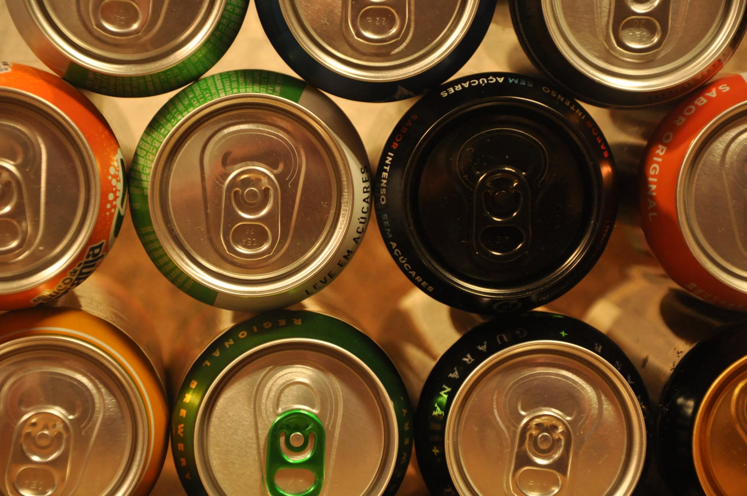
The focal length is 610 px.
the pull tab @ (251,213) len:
2.6 cm
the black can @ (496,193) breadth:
6.5 cm
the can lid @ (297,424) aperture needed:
5.5 cm
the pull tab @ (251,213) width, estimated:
1.5 cm
